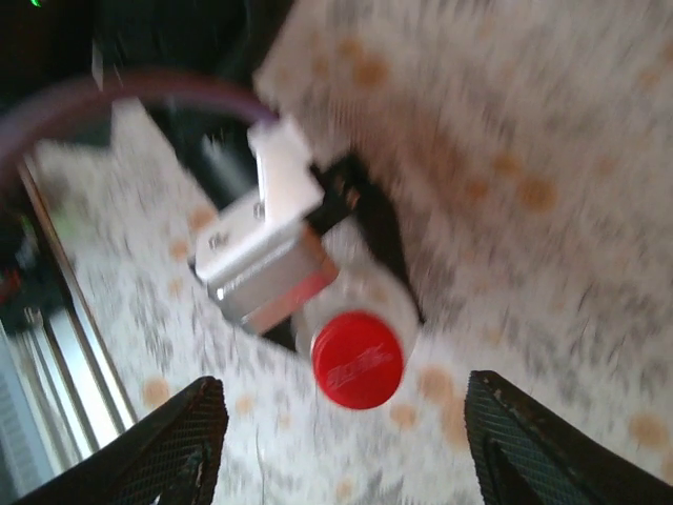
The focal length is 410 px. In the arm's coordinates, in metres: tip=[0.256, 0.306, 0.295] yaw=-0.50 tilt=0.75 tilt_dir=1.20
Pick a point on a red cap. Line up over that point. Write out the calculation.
Red cap: at (358, 360)
Spot straight below the gripper: (358, 387)
Error right in the picture ≈ 0.000 m
Error up in the picture ≈ 0.008 m
Picture right, in the arm's axes = (cos(yaw), sin(yaw)) = (cos(-0.50), sin(-0.50)) = (0.878, -0.479)
Picture up, in the arm's axes = (-sin(yaw), cos(yaw)) = (0.479, 0.878)
Move = error right × picture right + error up × picture up = 0.000 × (0.878, -0.479) + 0.008 × (0.479, 0.878) = (0.004, 0.007) m
Target = tip + move = (0.256, 0.306) + (0.004, 0.007) = (0.260, 0.313) m
Length of the move = √(0.004² + 0.007²) = 0.008 m
Already lined up (within 0.02 m)? 0.008 < 0.02, so yes
